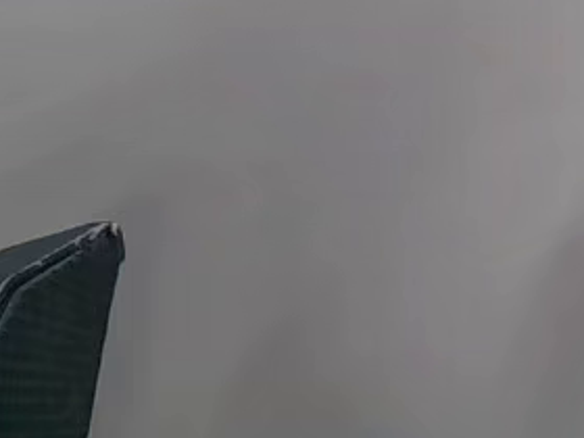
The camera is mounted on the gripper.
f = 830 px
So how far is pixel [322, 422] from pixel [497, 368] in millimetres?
Approximately 30 mm
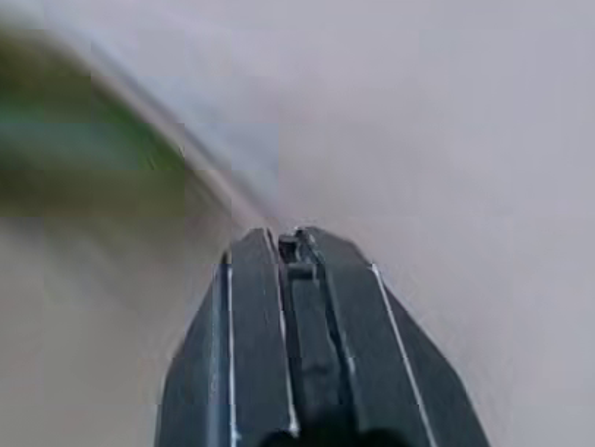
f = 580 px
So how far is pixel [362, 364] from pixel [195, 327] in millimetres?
Approximately 21 mm
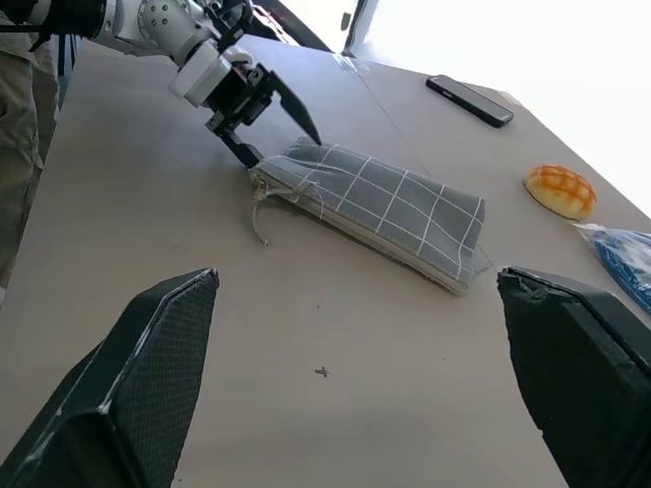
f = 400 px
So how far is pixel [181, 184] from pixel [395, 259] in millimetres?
Approximately 204 mm
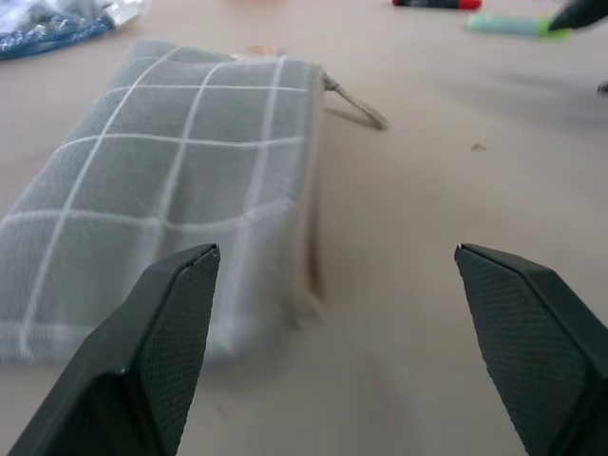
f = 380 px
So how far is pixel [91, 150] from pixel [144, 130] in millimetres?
Approximately 23 mm
